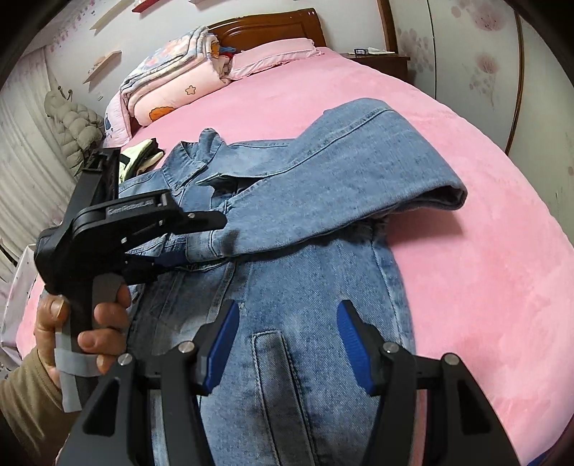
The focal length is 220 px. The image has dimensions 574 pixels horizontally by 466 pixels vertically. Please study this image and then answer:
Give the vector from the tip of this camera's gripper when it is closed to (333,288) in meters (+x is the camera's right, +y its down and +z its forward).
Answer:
(0.035, -0.003, 0.047)

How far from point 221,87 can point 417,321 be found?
55.08 inches

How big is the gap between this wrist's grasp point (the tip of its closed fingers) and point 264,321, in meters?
0.056

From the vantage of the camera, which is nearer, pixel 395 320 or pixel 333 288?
pixel 395 320

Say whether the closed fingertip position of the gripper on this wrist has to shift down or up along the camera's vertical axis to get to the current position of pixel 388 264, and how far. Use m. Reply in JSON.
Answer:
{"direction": "up", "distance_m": 0.023}

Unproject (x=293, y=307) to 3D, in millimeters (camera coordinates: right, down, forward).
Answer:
(4, 49, 176)

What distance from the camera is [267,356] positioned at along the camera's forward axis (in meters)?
0.155

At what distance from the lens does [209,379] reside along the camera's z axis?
0.215 ft

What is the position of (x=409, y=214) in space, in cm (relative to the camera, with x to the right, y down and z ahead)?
(12.1, -3.4, 19.8)

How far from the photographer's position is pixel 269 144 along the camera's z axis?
0.361 meters

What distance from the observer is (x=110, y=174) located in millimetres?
150

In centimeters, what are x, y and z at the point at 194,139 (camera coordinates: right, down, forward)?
(-26.9, -30.8, 53.1)

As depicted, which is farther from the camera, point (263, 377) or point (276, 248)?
point (276, 248)

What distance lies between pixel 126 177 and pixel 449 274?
0.647m

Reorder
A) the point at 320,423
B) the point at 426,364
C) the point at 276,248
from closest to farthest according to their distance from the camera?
the point at 426,364 < the point at 320,423 < the point at 276,248

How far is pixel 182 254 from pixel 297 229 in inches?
5.41

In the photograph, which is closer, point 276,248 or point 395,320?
point 395,320

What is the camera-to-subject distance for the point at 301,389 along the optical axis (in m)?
0.134

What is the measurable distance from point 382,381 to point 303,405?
93 mm

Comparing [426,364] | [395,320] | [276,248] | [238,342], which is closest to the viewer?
[426,364]

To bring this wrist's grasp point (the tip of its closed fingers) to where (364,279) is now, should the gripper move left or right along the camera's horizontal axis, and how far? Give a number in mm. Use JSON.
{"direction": "right", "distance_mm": 60}

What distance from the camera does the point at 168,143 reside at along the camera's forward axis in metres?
0.608

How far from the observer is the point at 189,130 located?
61.3cm

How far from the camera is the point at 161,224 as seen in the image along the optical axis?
14.7 cm

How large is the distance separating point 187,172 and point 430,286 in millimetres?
437

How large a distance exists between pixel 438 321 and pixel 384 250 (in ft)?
0.259

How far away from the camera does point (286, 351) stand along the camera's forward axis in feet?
0.508
